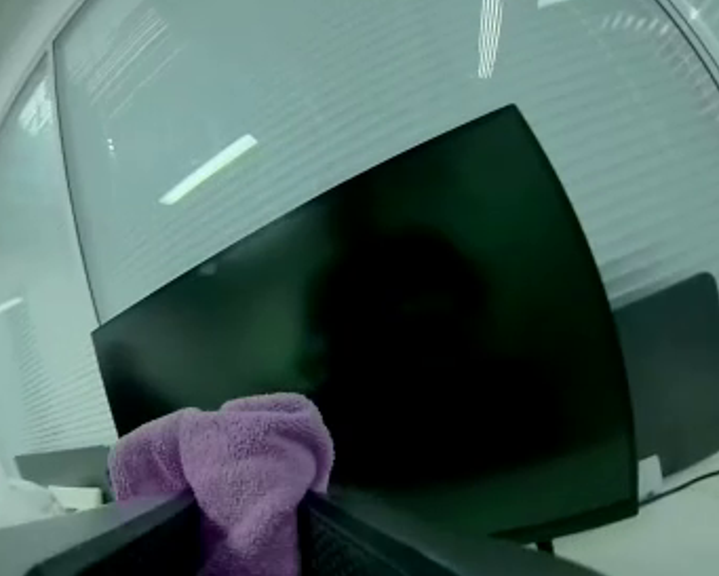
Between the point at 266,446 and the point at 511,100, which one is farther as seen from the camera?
the point at 511,100

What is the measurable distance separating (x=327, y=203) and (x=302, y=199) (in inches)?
7.94

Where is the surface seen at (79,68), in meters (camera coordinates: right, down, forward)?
(-0.765, -0.715, 0.634)

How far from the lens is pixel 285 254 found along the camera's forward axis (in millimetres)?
311

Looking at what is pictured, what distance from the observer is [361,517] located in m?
0.07

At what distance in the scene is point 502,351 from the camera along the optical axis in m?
0.26

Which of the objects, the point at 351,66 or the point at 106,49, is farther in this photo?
the point at 106,49

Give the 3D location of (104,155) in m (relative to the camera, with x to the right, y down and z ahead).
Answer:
(-0.581, -0.350, 0.588)

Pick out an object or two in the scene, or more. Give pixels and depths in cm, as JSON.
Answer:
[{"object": "purple cloth", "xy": [235, 492], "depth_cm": 7.2}]

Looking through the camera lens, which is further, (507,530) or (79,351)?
(79,351)

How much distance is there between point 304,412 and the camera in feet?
0.31

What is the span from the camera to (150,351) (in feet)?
1.15

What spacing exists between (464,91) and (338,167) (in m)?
0.21

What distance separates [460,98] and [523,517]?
0.50 meters

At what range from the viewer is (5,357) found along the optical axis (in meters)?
0.70

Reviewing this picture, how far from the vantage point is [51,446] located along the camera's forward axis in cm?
62.0

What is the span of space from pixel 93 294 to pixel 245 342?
22.34 inches

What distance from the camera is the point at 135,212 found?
0.56m
